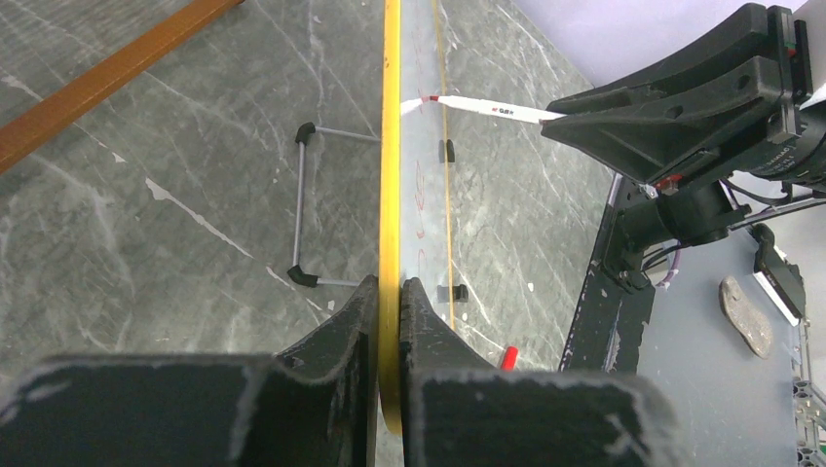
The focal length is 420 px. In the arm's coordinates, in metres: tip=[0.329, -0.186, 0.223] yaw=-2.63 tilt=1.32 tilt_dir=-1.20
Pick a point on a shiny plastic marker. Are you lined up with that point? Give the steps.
Shiny plastic marker: at (497, 109)
Where the gripper would land if lowered vertically: (270, 352)
Offset right in the image ≈ 0.097 m
Offset up in the image ≈ 0.151 m
Image right, in the arm's axes = (cos(yaw), sin(yaw)) = (cos(-2.63), sin(-2.63)) = (-0.872, -0.490)
Image up, in the arm's axes = (-sin(yaw), cos(yaw)) = (0.490, -0.872)
Move = offset right × image right + offset up × image up = 0.097 × (-0.872, -0.490) + 0.151 × (0.490, -0.872) = (-0.011, -0.179) m
New position = tip + move = (0.329, -0.186) + (-0.011, -0.179) = (0.318, -0.365) m
Distance to move = √((-0.011)² + (-0.179)²) = 0.179 m
Lined up (within 0.02 m)? 0.179 ≥ 0.02, so no
